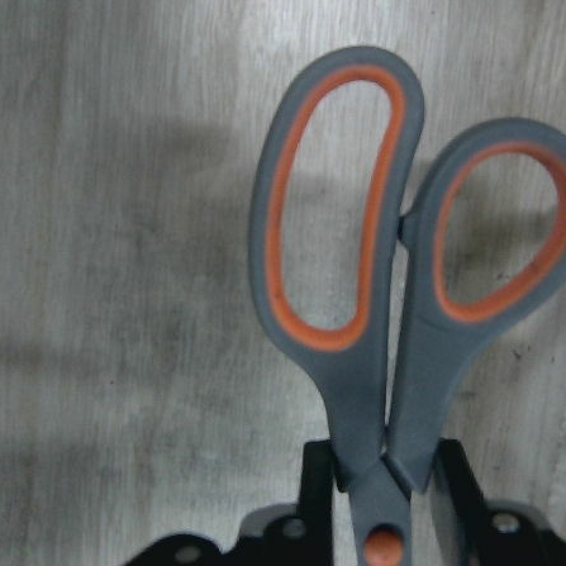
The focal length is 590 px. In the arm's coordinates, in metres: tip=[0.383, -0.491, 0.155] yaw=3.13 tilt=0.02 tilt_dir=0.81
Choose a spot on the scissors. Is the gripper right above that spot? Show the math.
Scissors: pixel (384, 459)
Going straight down, the gripper lands at: (381, 475)
Error right in the image ≈ 0.000 m
Error up in the image ≈ 0.012 m
Image right, in the arm's axes = (cos(yaw), sin(yaw)) = (cos(3.13), sin(3.13)) = (-1.000, 0.012)
Image up, in the arm's axes = (-sin(yaw), cos(yaw)) = (-0.012, -1.000)
Move = error right × image right + error up × image up = 0.000 × (-1.000, 0.012) + 0.012 × (-0.012, -1.000) = (0.000, -0.012) m
Target = tip + move = (0.383, -0.491) + (0.000, -0.012) = (0.383, -0.503) m
Distance to move = √(0.000² + (-0.012)²) = 0.012 m
Lined up (within 0.02 m)? 0.012 < 0.02, so yes
